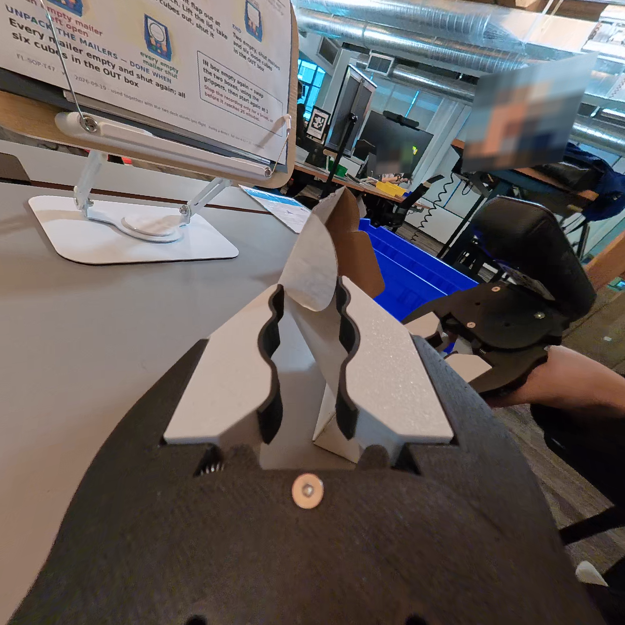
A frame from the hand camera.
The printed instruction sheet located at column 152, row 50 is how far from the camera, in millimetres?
233
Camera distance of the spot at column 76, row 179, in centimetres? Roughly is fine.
42
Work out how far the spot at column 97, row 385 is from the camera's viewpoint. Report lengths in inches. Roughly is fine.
8
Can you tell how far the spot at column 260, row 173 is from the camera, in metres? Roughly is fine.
0.34
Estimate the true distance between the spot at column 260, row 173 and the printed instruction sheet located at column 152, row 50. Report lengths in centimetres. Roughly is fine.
14
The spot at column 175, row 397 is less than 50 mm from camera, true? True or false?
False
